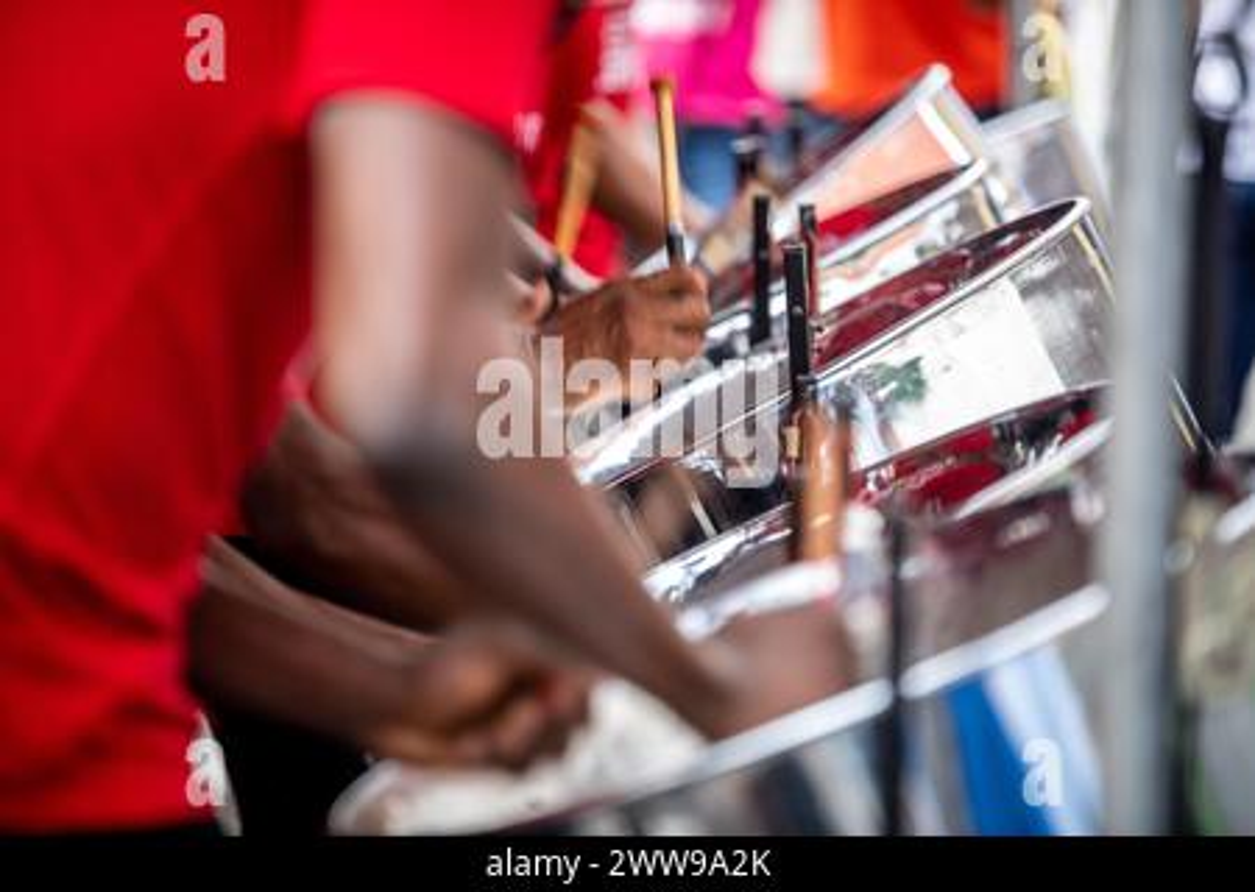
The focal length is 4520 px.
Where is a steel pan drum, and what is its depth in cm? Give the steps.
Pixel: (952, 656)
Edges: (344, 829), (1086, 578)
Span in pixels = √((1086 − 344)² + (829 − 578)²) = 783 px
Real span ≈ 48.4 cm
Depth = focal length × real span ÷ span in pixels = 4520 × 48.4 ÷ 783 = 279.4 cm
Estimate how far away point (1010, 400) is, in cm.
359.6
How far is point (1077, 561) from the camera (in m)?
2.818
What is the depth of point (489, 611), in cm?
259.3
